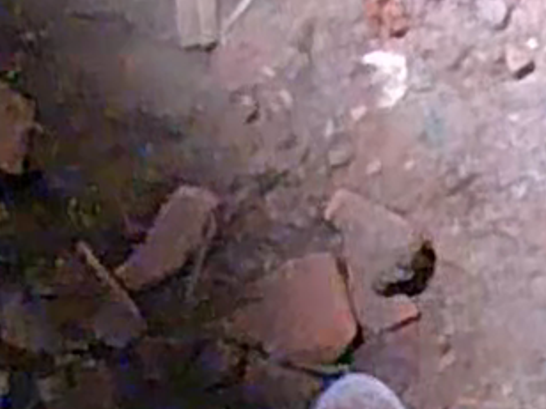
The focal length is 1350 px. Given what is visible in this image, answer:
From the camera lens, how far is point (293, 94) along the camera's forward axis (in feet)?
3.481

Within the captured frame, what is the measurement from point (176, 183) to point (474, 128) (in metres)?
0.239

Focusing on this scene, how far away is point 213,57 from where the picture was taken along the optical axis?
41.66 inches

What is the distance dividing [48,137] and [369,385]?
317 millimetres

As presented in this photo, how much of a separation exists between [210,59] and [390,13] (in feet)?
0.482

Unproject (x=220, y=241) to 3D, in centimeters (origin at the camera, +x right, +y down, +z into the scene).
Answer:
(-4.1, 3.0, 107.1)

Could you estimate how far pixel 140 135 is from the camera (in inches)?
41.83

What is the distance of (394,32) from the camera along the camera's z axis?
1.062 m

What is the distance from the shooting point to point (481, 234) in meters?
1.061

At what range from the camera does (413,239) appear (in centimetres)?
106.5

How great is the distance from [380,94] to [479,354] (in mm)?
224

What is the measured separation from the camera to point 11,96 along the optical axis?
105.2 centimetres

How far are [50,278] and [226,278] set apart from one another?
138 mm

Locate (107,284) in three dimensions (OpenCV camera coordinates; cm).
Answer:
(-13.1, 6.4, 107.4)

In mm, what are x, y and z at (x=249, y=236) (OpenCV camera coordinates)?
(-19, 25, 1070)

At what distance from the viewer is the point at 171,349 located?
108.1 centimetres

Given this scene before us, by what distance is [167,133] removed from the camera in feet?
3.484
